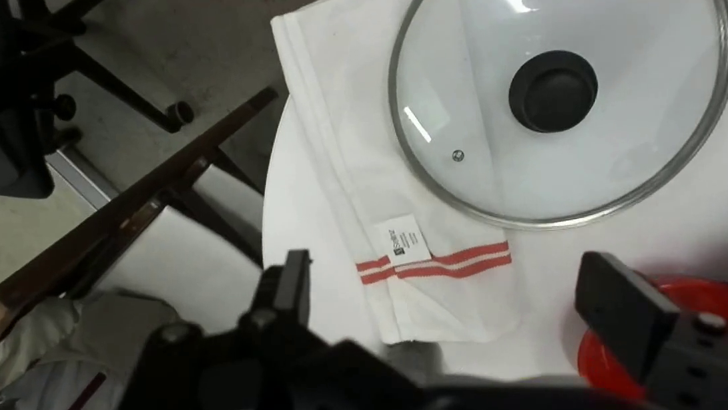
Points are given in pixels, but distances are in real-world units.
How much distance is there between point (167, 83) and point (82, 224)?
0.753m

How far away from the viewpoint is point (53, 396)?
2.155ft

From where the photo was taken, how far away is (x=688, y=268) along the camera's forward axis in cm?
43.6

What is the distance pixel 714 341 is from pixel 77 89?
1601 mm

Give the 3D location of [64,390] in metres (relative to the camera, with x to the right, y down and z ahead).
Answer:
(-0.416, 0.258, 0.664)

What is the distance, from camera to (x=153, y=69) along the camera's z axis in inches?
52.22

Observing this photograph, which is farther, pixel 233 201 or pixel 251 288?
pixel 233 201

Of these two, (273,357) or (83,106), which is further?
(83,106)

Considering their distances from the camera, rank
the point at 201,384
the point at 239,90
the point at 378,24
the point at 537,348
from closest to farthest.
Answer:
1. the point at 201,384
2. the point at 378,24
3. the point at 537,348
4. the point at 239,90

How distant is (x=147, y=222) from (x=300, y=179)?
38.1 cm

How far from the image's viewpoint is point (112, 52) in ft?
4.345

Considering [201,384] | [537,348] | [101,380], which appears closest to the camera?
[201,384]

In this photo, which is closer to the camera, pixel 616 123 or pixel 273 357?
pixel 273 357

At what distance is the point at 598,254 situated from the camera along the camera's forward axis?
0.153 metres

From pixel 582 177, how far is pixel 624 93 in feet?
0.244

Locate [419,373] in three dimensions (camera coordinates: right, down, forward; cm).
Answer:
(5.6, 17.2, 49.7)

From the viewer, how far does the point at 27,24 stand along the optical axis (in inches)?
34.55

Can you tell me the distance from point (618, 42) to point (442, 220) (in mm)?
195

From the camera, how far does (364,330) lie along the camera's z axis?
540 millimetres

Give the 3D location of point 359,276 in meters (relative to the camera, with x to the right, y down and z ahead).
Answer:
(-0.004, 0.074, 0.502)

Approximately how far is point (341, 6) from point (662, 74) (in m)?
0.250

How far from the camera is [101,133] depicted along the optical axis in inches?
56.65

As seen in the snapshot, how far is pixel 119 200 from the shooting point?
757 mm
